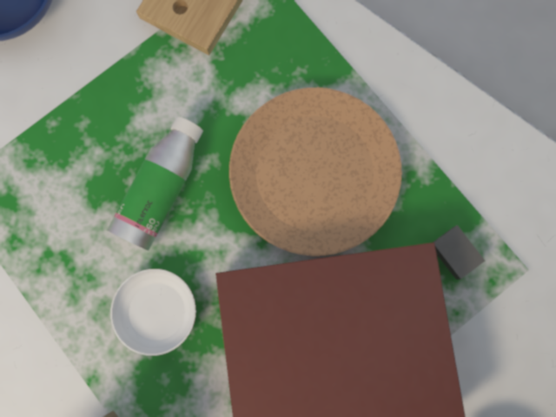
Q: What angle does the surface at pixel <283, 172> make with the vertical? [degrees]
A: Roughly 90 degrees.
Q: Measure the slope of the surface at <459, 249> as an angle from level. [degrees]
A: Roughly 0 degrees.
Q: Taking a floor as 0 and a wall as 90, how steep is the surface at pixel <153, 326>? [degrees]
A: Roughly 0 degrees.
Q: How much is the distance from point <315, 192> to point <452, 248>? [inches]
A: Roughly 6 inches.
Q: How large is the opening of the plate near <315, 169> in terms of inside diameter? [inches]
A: Roughly 7 inches.
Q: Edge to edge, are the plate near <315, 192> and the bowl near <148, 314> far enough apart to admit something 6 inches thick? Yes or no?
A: No.
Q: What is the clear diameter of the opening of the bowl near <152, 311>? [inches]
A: Roughly 3 inches.
